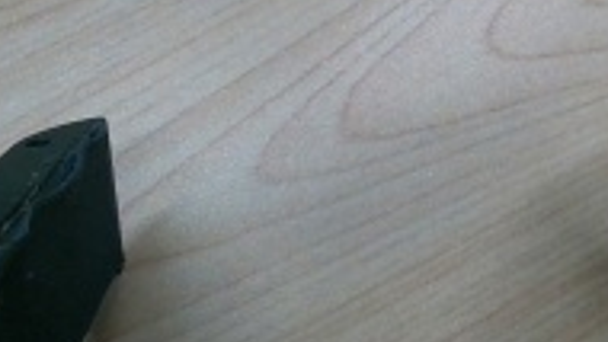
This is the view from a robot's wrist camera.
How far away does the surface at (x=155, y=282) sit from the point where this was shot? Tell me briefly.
104 mm, roughly.
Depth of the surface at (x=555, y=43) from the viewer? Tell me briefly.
Approximately 121 mm.
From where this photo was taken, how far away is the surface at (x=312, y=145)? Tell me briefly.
Maybe 114 mm.
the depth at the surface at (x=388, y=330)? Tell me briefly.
Looks like 101 mm.
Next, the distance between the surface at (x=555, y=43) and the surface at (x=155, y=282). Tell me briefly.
I'd say 79 mm.
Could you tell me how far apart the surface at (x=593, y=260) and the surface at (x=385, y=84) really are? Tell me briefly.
Looks like 44 mm.
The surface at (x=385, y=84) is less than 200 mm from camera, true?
Yes.
